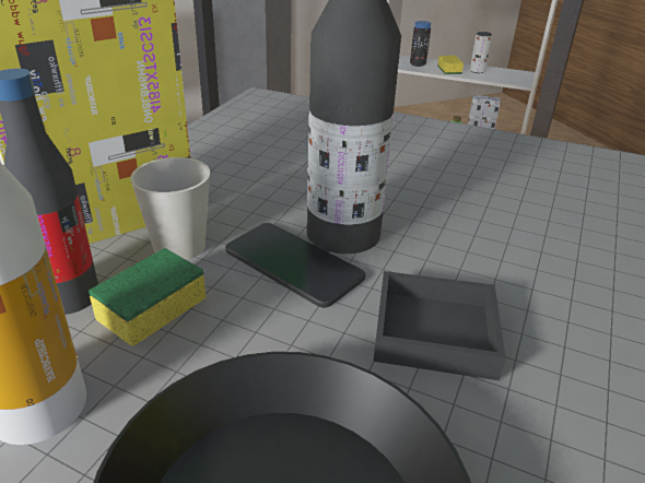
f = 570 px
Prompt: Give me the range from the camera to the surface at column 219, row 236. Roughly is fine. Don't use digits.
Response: sixty-seven centimetres

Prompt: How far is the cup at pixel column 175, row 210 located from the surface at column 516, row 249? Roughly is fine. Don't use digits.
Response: thirty-nine centimetres

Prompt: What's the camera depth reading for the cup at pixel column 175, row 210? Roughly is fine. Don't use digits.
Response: fifty-eight centimetres

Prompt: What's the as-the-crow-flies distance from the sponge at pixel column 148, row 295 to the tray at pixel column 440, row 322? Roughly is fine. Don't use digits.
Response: twenty-eight centimetres

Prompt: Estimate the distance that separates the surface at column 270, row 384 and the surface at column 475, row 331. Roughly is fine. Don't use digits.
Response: twenty-one centimetres

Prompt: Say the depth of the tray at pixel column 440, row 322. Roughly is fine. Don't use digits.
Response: fifty-six centimetres

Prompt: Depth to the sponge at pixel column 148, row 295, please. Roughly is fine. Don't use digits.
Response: fifty-two centimetres

